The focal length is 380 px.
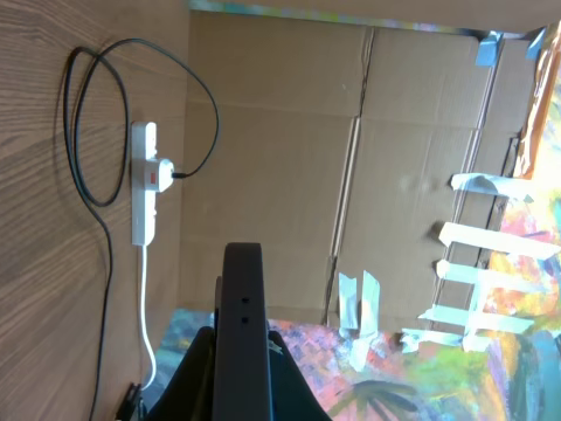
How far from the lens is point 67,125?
1.218 ft

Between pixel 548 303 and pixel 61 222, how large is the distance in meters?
1.254

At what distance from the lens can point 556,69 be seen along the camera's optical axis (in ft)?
3.107

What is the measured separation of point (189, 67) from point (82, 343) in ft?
2.274

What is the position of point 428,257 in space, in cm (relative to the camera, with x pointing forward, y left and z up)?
(107.7, -40.1, -12.9)

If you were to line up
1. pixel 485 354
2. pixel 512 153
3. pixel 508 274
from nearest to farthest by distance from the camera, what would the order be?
1. pixel 512 153
2. pixel 508 274
3. pixel 485 354

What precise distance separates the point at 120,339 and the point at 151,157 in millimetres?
307

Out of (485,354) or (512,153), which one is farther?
(485,354)

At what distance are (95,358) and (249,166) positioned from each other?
1.996ft

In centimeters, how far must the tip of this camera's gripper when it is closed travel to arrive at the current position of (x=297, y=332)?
109.5

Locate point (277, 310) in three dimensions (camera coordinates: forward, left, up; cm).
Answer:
(111.4, 1.1, -29.2)

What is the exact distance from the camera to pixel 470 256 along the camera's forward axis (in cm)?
107.9

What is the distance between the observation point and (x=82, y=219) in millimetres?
431

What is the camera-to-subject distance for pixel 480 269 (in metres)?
1.091

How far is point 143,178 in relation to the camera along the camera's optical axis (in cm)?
58.5

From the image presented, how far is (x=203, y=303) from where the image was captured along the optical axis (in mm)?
1105

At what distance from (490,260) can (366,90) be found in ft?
1.887

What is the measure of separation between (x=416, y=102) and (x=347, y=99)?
168 mm

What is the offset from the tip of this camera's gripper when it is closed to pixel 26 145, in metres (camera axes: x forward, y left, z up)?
(0.216, 0.212, 0.091)

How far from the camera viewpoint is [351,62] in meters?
0.929

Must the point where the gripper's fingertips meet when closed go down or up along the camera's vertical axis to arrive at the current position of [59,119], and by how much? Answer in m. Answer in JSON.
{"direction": "up", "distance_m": 0.124}

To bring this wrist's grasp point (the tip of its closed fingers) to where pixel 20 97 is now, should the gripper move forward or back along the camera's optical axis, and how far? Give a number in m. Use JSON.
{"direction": "forward", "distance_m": 0.201}

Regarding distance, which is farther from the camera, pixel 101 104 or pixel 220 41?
pixel 220 41

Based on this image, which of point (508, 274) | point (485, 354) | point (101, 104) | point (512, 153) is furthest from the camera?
point (485, 354)

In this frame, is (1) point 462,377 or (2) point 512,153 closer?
(2) point 512,153

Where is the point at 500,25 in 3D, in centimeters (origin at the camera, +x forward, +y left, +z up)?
(85.2, -46.8, 39.6)

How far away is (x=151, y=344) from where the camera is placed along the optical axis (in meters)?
0.819
